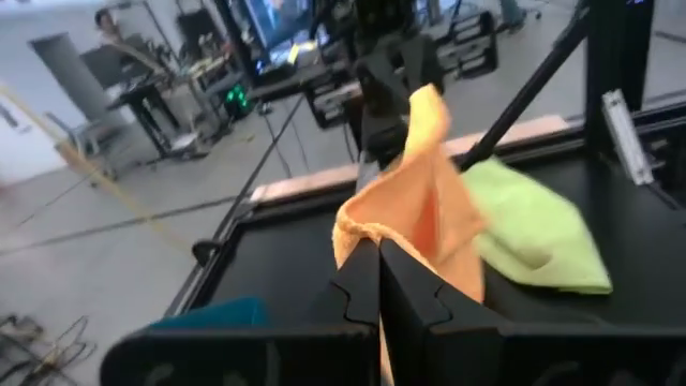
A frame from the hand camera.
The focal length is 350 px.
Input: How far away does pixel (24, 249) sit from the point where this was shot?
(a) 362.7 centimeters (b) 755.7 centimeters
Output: (a) 362.7 centimeters
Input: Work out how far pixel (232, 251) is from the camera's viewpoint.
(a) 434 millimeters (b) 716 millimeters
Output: (b) 716 millimeters
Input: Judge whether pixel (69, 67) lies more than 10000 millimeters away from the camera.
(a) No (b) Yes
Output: (a) No
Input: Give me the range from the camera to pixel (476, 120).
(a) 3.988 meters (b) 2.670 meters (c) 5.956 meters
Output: (b) 2.670 meters
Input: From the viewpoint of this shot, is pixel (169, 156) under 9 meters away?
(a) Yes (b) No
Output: (a) Yes
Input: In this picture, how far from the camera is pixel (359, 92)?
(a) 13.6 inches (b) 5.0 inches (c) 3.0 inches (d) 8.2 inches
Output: (a) 13.6 inches
